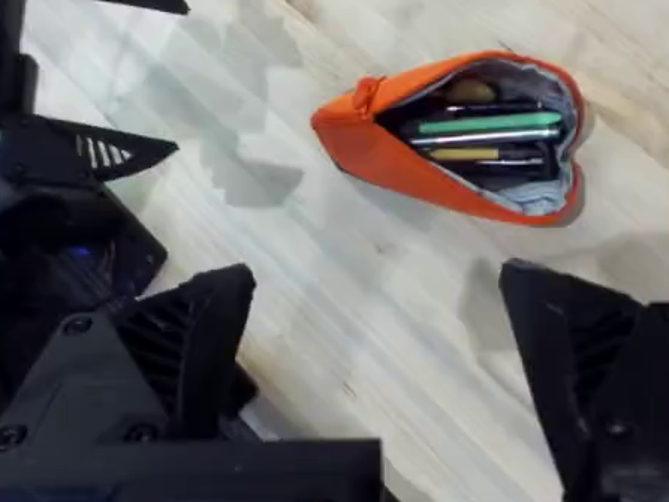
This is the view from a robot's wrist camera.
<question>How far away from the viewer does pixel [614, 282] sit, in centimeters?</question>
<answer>Around 43.7 cm.</answer>
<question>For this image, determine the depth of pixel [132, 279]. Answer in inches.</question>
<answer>Estimated at 24.5 in.</answer>
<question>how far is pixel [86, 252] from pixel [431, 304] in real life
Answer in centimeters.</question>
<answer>Straight line: 40.0 cm.</answer>
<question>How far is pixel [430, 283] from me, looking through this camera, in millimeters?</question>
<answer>The camera is 500 mm from pixel [430, 283].</answer>
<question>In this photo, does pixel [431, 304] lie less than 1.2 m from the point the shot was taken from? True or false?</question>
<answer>true</answer>
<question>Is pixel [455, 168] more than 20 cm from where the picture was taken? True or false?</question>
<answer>true</answer>
